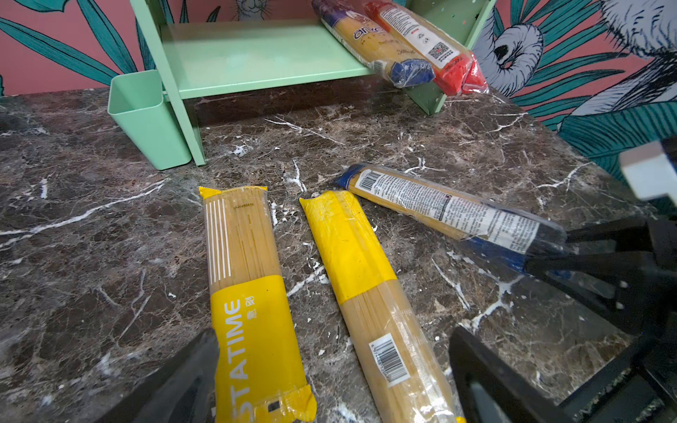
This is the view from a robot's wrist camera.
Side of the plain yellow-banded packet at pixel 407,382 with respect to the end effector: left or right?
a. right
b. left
a. right
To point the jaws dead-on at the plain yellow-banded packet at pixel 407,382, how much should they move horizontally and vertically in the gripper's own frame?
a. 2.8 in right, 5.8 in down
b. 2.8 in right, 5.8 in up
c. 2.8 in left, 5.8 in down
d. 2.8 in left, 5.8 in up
a. 2.8 in right, 5.8 in down
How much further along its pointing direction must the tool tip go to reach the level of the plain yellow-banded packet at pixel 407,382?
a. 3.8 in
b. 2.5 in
b. 2.5 in
